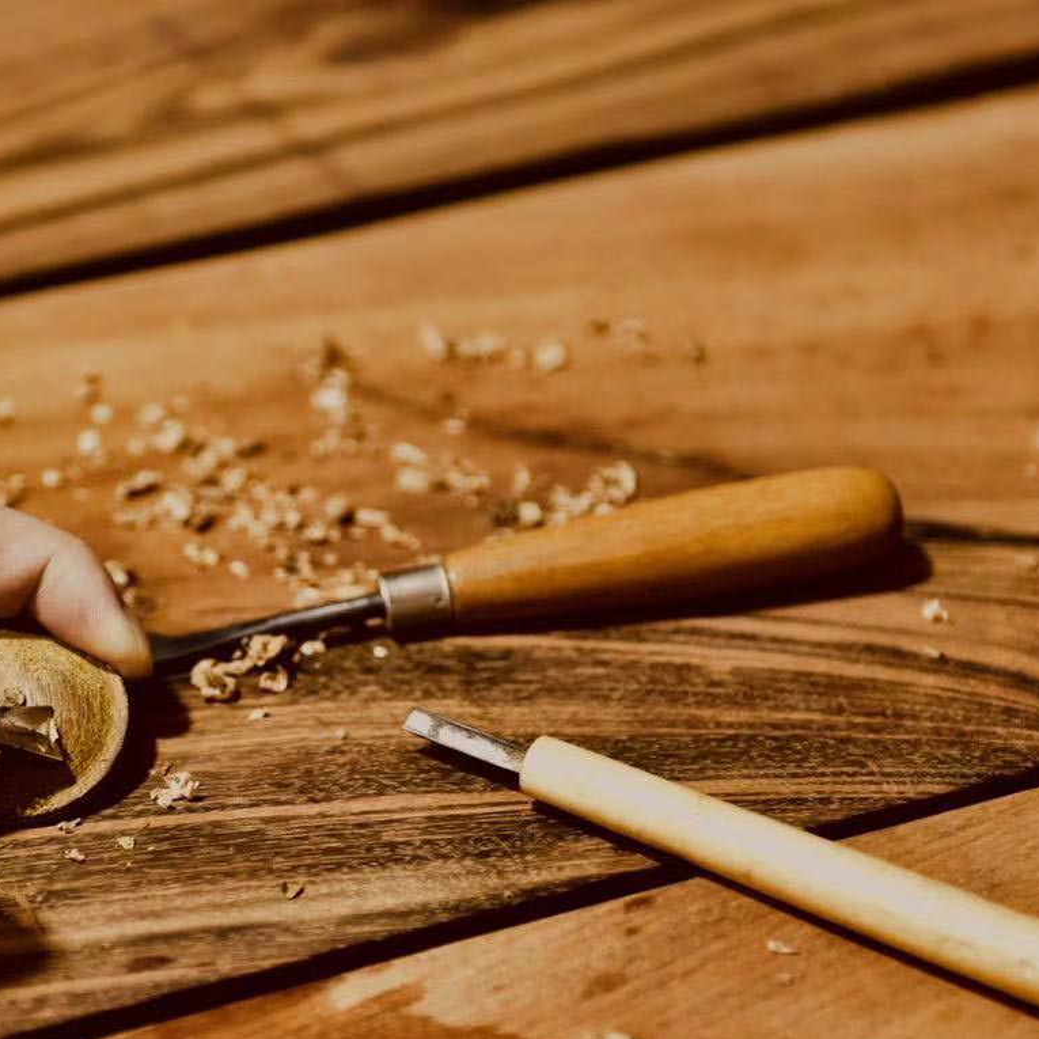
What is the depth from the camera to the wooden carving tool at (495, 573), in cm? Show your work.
Edges: (151, 639), (905, 516)
Real size across the line of sight ≈ 13.8 cm
Size in pixels = √((905 - 151)² + (639 - 516)²) = 764 px
Focal length ≈ 3460 px
Distance from the camera = focal length · real size / size in pixels = 3460 · 13.8 / 764 = 62.5 cm
